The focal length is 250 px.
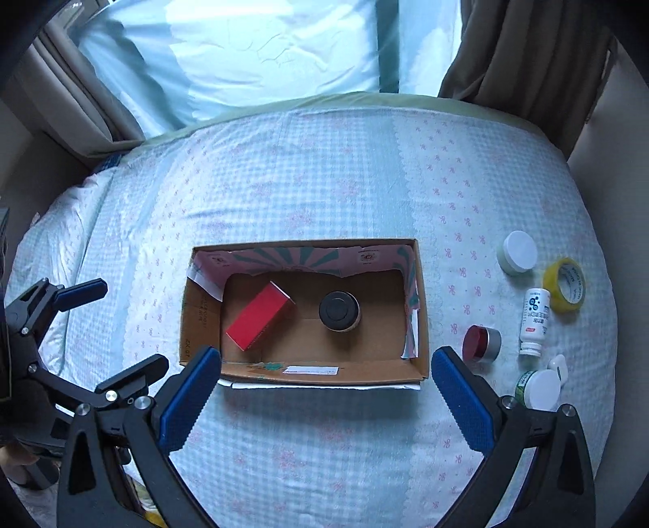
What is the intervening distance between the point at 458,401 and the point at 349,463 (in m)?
0.314

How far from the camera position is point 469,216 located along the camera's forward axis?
1.256 ft

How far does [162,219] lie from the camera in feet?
1.638

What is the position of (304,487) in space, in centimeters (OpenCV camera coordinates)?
(-3.3, 32.9, 28.9)

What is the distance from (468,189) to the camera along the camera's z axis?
1.309ft

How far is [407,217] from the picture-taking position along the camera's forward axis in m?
0.401

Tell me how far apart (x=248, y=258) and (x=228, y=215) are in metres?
0.170

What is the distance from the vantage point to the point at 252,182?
1.567 ft

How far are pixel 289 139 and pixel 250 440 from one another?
0.600m

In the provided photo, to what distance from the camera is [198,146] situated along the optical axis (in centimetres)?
55.6

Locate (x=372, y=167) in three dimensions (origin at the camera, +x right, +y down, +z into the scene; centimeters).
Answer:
(9.1, -21.4, 44.4)

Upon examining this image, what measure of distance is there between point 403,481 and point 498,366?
23.1 centimetres

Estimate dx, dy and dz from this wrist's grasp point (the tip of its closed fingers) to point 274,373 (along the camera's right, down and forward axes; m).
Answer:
(-0.061, 0.078, 0.150)

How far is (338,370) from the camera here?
29.3 cm

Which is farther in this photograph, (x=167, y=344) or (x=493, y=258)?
(x=167, y=344)

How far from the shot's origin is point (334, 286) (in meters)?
0.383

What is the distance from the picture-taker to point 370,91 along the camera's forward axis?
72.4cm

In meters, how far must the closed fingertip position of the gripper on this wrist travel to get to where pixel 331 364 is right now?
0.216

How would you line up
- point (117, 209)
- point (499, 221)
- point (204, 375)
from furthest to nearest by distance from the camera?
point (117, 209) > point (499, 221) > point (204, 375)

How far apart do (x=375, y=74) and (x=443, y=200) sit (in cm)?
63.1

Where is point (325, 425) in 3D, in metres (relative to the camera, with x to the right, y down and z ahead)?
(0.000, 0.218, 0.325)

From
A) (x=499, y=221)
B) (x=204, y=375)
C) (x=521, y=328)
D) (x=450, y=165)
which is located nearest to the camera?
(x=204, y=375)

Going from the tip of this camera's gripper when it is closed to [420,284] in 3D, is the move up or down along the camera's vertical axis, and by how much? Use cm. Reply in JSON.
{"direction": "up", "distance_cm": 3.0}

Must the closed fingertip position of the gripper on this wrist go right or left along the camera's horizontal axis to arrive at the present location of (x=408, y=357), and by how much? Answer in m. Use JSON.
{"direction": "right", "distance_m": 0.109}

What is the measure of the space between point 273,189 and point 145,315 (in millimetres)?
381

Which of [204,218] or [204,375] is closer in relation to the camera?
[204,375]

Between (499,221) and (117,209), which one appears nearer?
(499,221)
